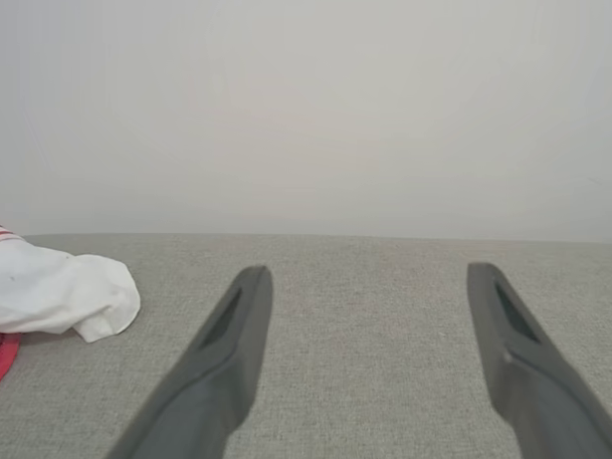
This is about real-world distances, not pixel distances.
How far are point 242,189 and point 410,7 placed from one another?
0.290 metres

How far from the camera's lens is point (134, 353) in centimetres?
32.7

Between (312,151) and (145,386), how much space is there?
35.8 centimetres

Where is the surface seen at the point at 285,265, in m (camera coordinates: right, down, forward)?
(-0.016, 0.029, 0.417)

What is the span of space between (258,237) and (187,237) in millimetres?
65

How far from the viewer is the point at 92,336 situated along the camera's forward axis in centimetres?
33.8

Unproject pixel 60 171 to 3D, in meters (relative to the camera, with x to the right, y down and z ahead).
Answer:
(-0.279, -0.067, 0.599)

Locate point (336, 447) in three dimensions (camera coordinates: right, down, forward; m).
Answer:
(0.016, 0.112, 0.258)

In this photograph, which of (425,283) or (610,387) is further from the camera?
(425,283)

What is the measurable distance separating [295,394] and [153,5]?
0.421 m

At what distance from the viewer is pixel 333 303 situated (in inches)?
14.34

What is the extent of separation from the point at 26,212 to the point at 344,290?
439 mm

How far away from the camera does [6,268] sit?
33.4 cm

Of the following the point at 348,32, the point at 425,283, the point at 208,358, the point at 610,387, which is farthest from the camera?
the point at 348,32

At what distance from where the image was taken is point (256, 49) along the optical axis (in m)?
0.535

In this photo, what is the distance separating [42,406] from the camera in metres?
0.294

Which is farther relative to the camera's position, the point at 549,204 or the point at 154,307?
the point at 549,204

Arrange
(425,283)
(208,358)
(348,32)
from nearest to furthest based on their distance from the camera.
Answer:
(208,358) < (425,283) < (348,32)

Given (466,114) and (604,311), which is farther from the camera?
(466,114)

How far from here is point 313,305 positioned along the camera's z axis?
0.363m

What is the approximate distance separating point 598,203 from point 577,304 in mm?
360

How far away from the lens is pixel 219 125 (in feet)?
1.886

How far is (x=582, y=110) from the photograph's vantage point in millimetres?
573
